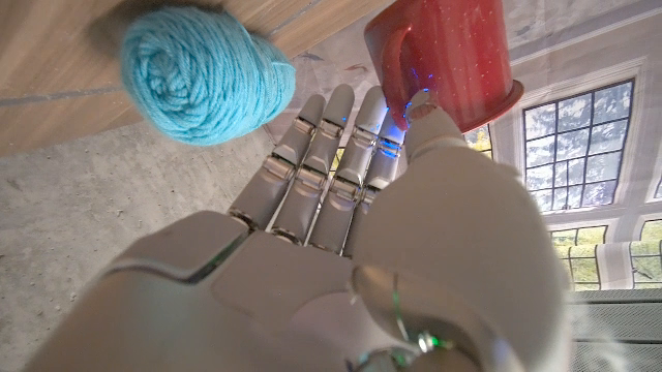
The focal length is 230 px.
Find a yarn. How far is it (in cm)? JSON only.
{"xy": [202, 76], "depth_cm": 17.1}
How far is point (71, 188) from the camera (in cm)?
37.7
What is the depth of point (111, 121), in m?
0.393
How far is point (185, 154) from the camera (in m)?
0.564
